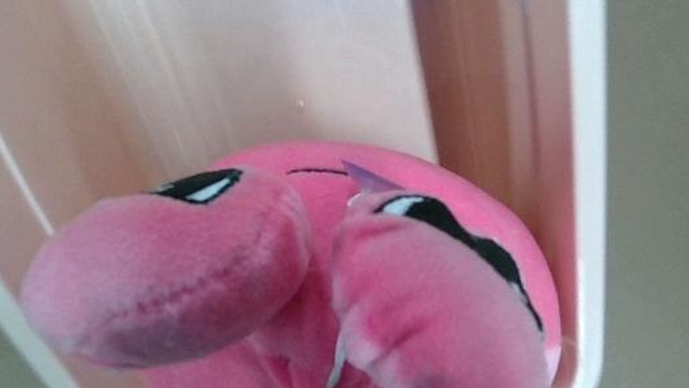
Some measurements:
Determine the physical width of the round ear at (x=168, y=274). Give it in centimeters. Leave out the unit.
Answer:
3.6
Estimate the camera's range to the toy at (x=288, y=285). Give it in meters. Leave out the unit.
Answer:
0.118
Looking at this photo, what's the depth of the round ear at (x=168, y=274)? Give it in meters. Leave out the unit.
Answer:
0.101
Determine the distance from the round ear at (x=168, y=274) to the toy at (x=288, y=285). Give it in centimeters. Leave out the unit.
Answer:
2.7
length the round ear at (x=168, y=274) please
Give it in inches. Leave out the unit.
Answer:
2.3
